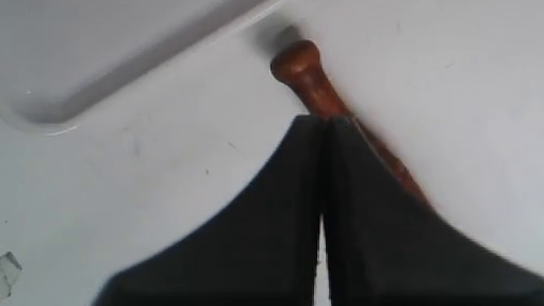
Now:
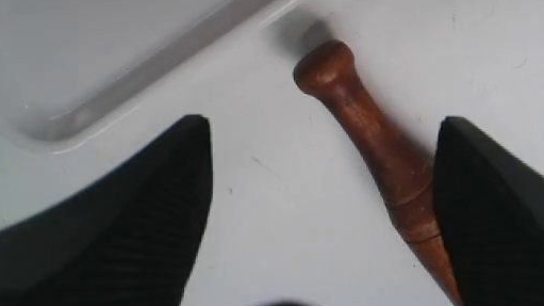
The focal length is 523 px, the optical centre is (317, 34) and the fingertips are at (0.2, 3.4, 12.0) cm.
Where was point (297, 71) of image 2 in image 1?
[273, 63]
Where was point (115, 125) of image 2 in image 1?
[108, 110]
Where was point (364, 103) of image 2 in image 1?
[327, 91]
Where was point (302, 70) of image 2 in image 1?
[277, 62]
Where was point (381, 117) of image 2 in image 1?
[341, 103]
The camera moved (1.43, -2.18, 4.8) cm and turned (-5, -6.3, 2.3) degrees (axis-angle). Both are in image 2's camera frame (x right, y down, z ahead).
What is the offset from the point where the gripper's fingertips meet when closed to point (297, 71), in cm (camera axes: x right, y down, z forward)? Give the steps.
Same point in image 1: (273, 63)
Lens distortion: small
With the camera's turn undone = (273, 63) rotated by (5, 6.3, -2.3) degrees = (331, 18)
Disparity in y = 18 − 71 = -53 px
Pixels from centre = 18 − 34 = -16 px
Depth = (focal length × move down − pixels from centre × move ahead) / disparity = (523 × (-2.18) − (-16) × 4.8) / (-53) = (-1140.14 − (-76.8)) / (-53) = -1063.34 / (-53) = 20.1 cm
Right of the camera = (x − centre x) × depth / focal length = (297 − 317) × 20.1 / 523 = -0.8 cm
Down from the camera = (y − centre y) × depth / focal length = (71 − 34) × 20.1 / 523 = 1.4 cm
Offset = (right, down, depth) − fingertips = (-0.8, 1.4, 20.1) − (0.2, 3.4, 12.0) = (-1.0, -2.0, 8.1) cm
Would closing now pinch that exact spot? no
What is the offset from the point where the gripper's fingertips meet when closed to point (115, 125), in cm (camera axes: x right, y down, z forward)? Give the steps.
Same point in image 1: (108, 110)
Lens distortion: small
With the camera's turn undone = (108, 110) rotated by (5, 6.3, -2.3) degrees = (176, 69)
Disparity in x = 176 − 115 = 61 px
Pixels from centre = 176 − 317 = -141 px
Depth = (focal length × move right − pixels from centre × move ahead) / disparity = (523 × 1.43 − (-141) × 4.8) / 61 = (747.89 − (-676.8)) / 61 = 1424.69 / 61 = 23.4 cm
Right of the camera = (x − centre x) × depth / focal length = (115 − 317) × 23.4 / 523 = -9.0 cm
Down from the camera = (y − centre y) × depth / focal length = (125 − 34) × 23.4 / 523 = 4.1 cm
Offset = (right, down, depth) − fingertips = (-9.0, 4.1, 23.4) − (0.2, 3.4, 12.0) = (-9.2, 0.7, 11.4) cm
Would closing now pinch that exact spot? no
